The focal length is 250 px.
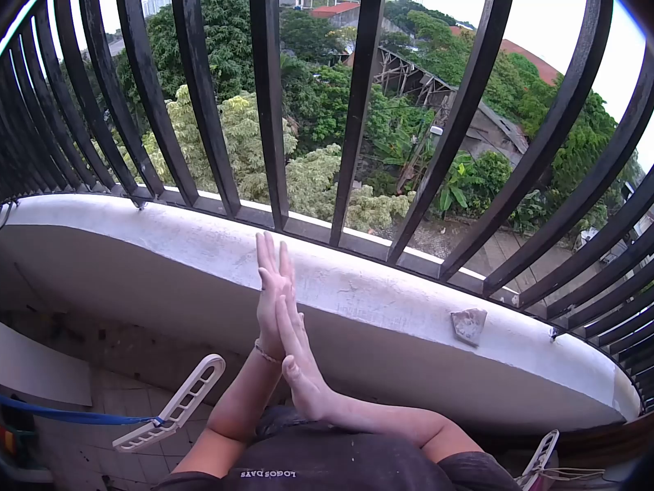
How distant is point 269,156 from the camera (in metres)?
0.336

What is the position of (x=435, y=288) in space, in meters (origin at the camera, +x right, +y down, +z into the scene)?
(0.246, 0.098, 0.527)

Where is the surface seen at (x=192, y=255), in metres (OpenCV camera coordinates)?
(-0.307, 0.022, 0.516)

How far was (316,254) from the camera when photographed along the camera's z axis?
0.550m

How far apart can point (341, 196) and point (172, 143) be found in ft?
1.079

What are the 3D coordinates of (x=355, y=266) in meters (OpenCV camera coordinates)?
(0.062, 0.046, 0.540)

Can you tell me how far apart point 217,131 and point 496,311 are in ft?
2.301

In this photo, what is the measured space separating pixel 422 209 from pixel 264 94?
0.831 feet

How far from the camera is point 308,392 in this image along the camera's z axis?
252mm

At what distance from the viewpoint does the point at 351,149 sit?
28.8cm

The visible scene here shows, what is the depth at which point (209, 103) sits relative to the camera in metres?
0.296

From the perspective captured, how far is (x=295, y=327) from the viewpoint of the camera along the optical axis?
0.986 ft

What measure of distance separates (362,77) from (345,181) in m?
0.152

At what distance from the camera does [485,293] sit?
0.441m

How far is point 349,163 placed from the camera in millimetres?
309

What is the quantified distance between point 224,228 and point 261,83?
15.65 inches

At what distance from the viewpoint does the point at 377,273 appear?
0.536 meters
